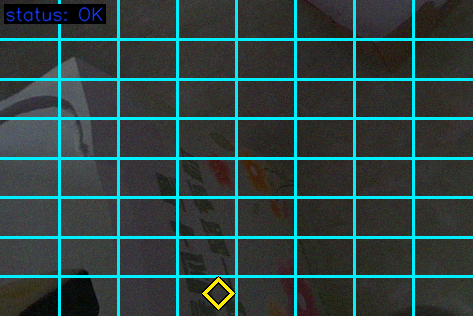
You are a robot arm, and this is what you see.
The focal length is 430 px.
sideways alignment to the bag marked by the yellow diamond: left 0.040 metres
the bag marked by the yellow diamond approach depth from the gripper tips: 0.084 metres
